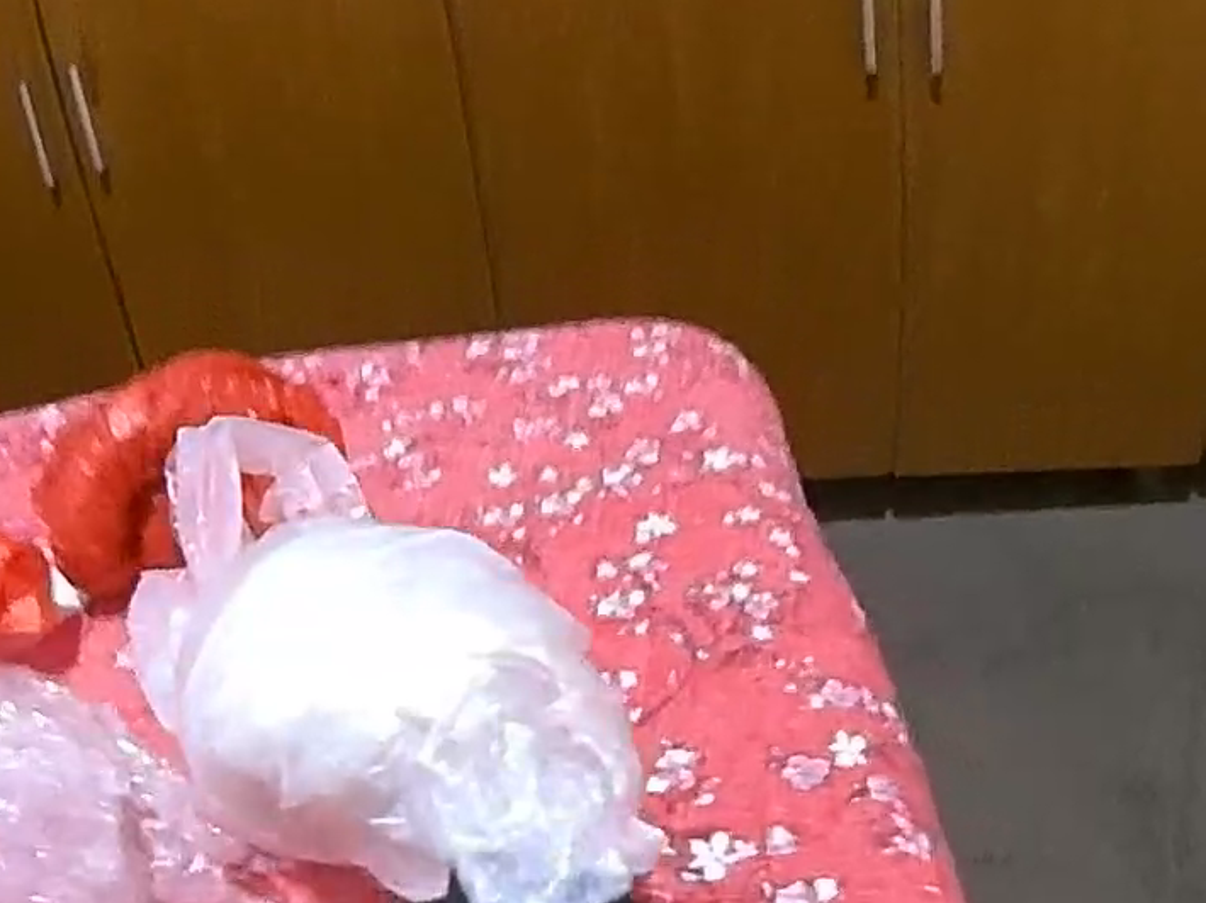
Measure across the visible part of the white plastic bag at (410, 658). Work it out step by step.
Actual span ≈ 5.2 cm
Endpoints: (284, 852), (485, 544)
Apparent span = √((485 - 284)² + (852 - 544)²) = 368 px
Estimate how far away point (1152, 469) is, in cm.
104.2
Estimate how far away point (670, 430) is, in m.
0.326
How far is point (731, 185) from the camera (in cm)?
86.4
